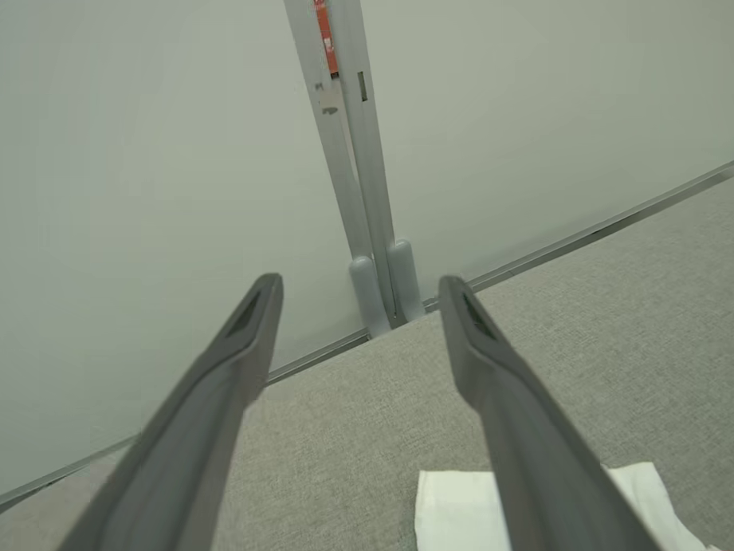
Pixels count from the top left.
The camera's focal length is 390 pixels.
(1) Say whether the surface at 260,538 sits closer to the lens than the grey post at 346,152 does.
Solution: Yes
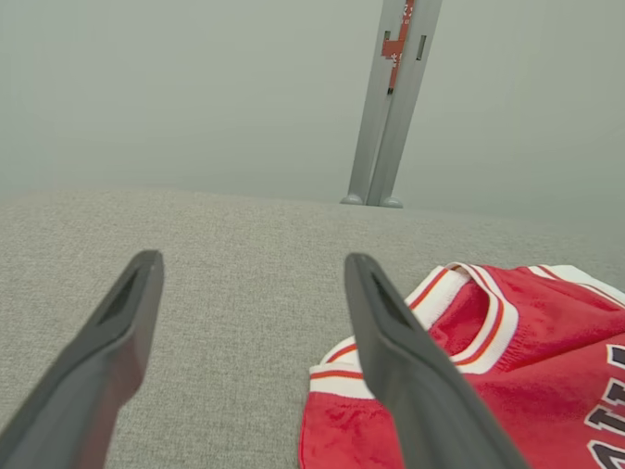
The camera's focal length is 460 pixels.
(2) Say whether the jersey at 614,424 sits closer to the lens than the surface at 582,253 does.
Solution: Yes
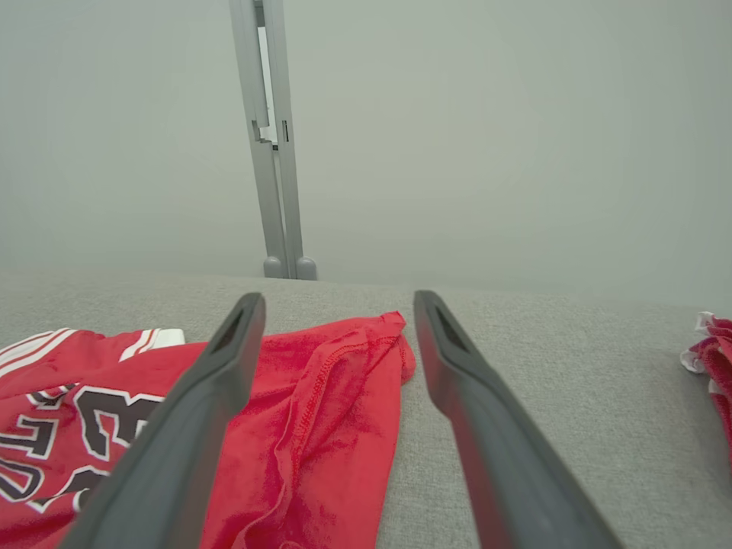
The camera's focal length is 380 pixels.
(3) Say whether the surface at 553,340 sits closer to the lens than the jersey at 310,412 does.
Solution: No
